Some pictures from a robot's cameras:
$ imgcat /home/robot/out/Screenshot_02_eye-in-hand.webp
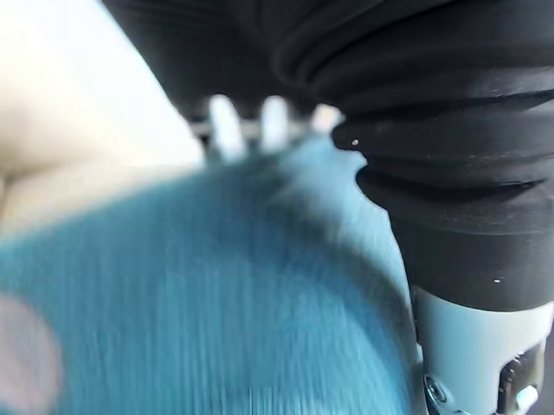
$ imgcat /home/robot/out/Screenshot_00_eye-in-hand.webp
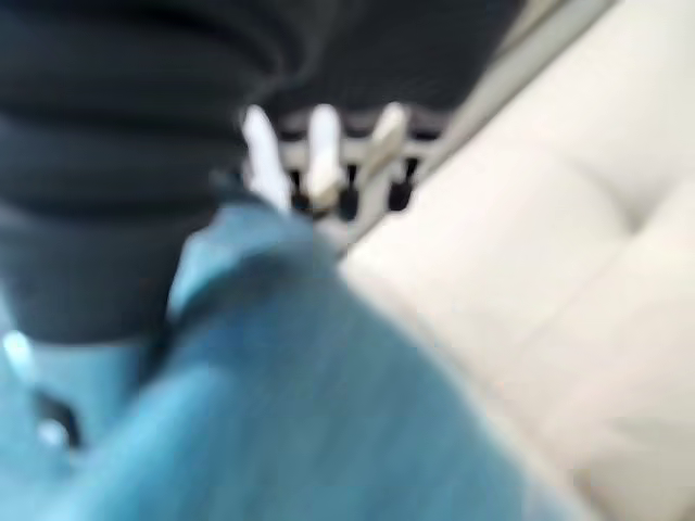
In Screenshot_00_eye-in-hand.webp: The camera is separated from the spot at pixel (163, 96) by 0.049 m.
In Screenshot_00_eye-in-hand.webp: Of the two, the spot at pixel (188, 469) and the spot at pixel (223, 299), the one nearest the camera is the spot at pixel (188, 469).
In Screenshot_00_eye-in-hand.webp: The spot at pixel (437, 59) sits 0.089 m from the camera.
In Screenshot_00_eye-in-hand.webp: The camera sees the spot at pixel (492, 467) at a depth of 0.097 m.
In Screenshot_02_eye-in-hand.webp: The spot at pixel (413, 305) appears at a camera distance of 0.108 m.
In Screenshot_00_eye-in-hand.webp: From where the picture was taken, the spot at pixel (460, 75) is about 0.091 m away.
